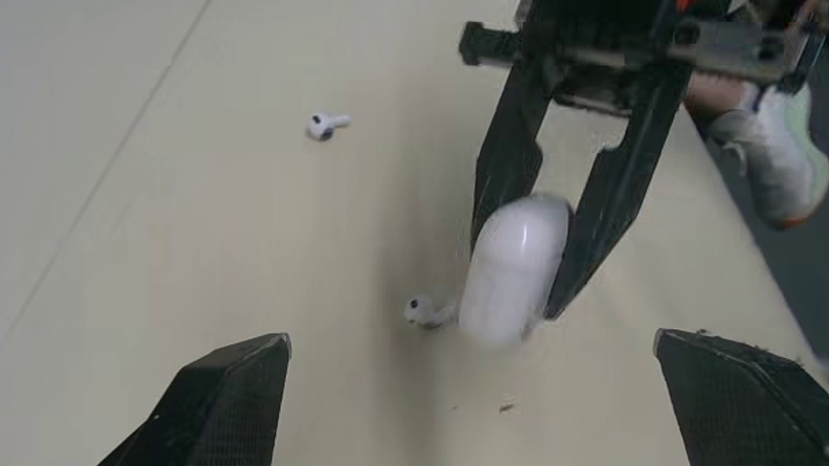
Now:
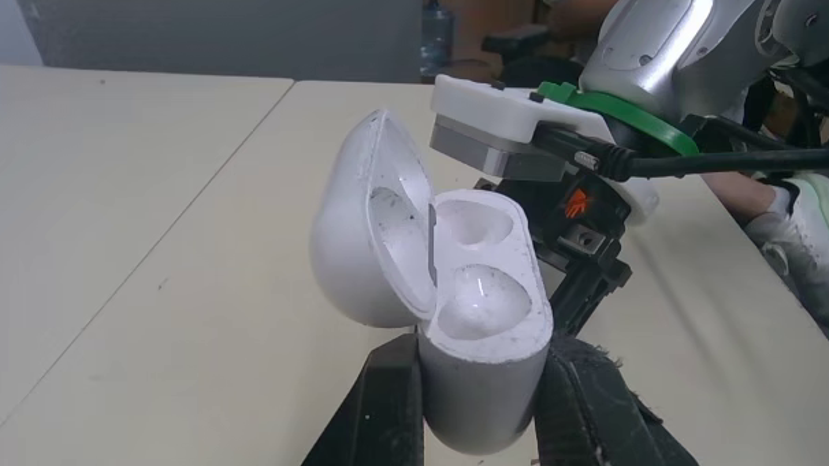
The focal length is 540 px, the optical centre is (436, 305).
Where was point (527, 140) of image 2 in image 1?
moved
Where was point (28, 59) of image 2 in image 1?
out of view
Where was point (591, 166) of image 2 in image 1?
moved
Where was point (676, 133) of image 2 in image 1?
moved
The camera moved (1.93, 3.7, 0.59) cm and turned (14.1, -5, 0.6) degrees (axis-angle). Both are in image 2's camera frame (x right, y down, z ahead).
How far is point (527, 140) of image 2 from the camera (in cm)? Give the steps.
Match in image 1: it moved, so can't triangulate
Estimated depth: about 18.1 cm
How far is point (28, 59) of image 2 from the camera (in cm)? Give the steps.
Match in image 1: out of view, so can't triangulate
Estimated depth: about 79.0 cm
